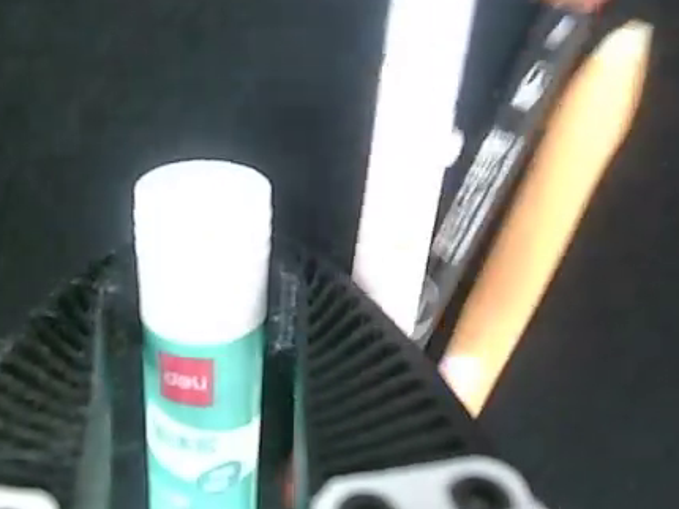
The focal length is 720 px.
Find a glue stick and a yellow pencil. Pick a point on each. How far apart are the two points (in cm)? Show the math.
Glue stick: pixel (204, 211), depth ≈ 10.7 cm
Yellow pencil: pixel (594, 113), depth ≈ 12.3 cm
Offset across the image ≈ 6.8 cm
Depth offset = 12.3 − 10.7 = 1.6 cm
Straight-line distance = √(offset across the image² + depth offset²) = √(6.8² + 1.6²) = 7.0 cm
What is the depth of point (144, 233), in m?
0.110
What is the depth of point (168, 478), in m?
0.128
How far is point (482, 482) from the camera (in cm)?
7.9
